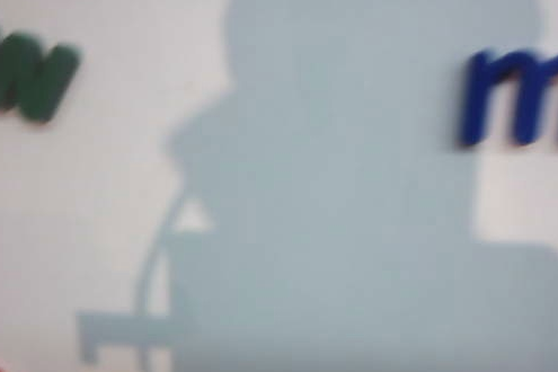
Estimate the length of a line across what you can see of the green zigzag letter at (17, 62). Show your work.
True span ≈ 2.3 cm
Edges: (5, 109), (25, 35)
Apparent span = √((25 - 5)² + (109 - 35)²) = 77 px
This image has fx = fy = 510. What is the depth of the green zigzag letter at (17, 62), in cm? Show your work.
Depth = focal length × true span / apparent span = 510 × 2.3 / 77 = 15.2 cm
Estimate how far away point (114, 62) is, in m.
0.148
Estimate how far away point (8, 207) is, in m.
0.163
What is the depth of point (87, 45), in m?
0.148
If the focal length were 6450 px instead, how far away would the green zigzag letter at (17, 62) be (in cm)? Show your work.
Depth = focal length × true span / apparent span = 6450 × 2.3 / 77 = 192.7 cm
